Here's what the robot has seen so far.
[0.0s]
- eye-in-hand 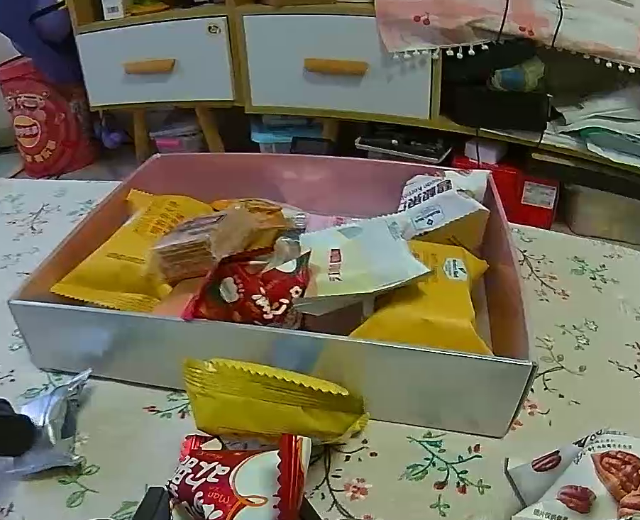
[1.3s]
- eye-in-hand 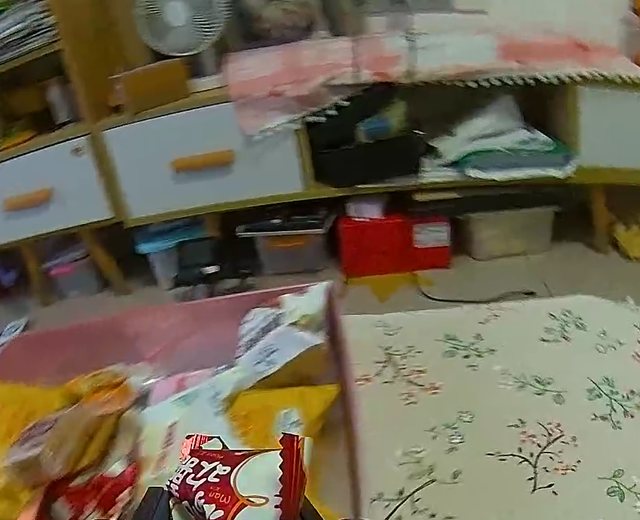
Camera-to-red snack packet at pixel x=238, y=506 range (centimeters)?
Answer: Approximately 10.7cm.
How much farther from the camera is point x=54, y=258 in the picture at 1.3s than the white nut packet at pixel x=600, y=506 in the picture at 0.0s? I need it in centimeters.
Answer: 97.5cm.
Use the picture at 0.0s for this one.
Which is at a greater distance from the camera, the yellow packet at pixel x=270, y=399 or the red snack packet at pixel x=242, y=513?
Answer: The yellow packet.
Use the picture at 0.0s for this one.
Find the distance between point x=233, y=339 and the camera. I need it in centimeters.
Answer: Approximately 21.5cm.
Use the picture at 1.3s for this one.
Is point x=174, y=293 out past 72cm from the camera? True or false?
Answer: True.
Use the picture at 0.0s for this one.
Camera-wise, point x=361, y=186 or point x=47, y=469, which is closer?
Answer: Point x=47, y=469.
